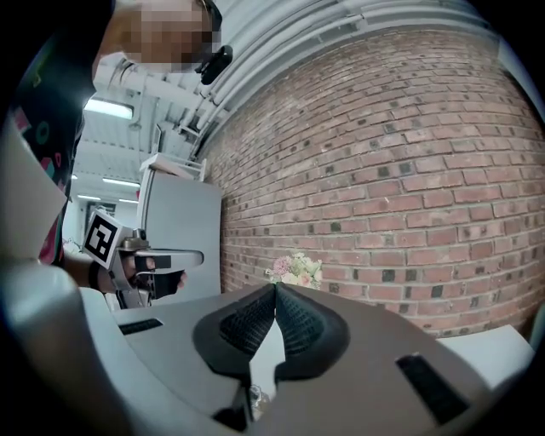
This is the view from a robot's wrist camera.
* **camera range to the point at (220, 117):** 155.2cm
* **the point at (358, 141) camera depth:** 43.5cm
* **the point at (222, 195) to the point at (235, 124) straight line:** 83.3cm
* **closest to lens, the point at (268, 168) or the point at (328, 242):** The point at (328, 242)
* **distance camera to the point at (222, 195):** 115.5cm
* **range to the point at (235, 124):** 122.3cm
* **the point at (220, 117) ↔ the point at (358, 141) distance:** 198.9cm
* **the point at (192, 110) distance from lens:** 114.9cm
